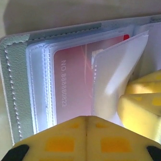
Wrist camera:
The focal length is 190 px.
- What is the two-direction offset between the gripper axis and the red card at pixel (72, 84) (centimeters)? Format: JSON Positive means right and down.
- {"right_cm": -0.8, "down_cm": -0.9}
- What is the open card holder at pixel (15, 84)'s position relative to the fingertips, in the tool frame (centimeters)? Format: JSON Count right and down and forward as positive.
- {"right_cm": -3.3, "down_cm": -1.8, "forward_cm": 0.0}
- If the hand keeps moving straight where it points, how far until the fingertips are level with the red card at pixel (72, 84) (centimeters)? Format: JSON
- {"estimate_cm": 1.3}
